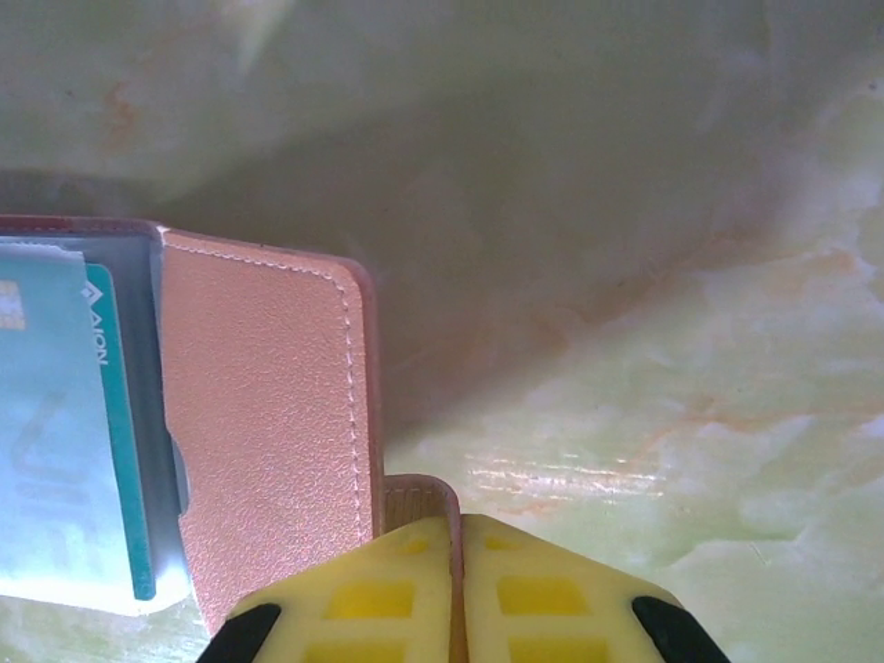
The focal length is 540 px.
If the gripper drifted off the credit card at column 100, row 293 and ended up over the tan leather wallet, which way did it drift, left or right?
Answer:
right
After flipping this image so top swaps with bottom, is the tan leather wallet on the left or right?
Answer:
left
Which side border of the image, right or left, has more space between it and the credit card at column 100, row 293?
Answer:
right
